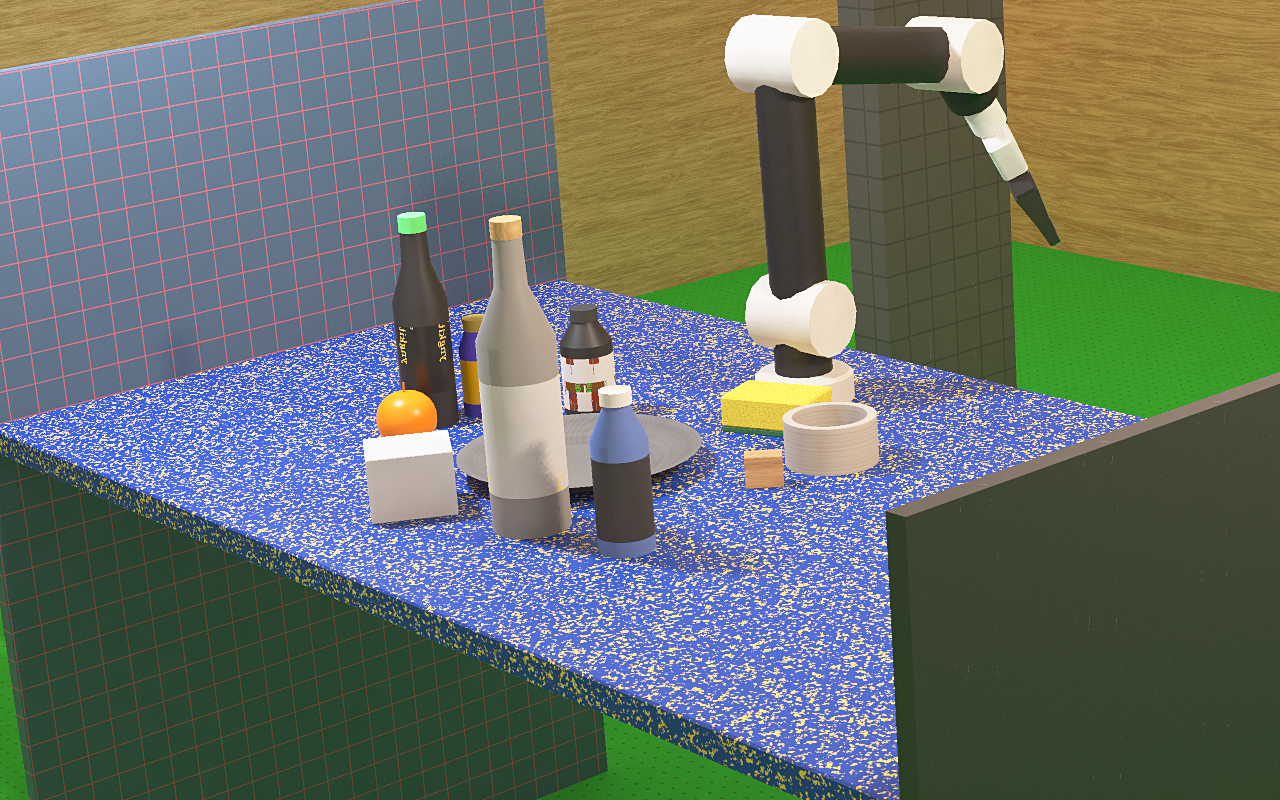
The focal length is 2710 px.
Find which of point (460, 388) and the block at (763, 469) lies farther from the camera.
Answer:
Point (460, 388)
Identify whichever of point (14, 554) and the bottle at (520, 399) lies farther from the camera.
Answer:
Point (14, 554)
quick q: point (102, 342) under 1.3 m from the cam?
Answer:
No
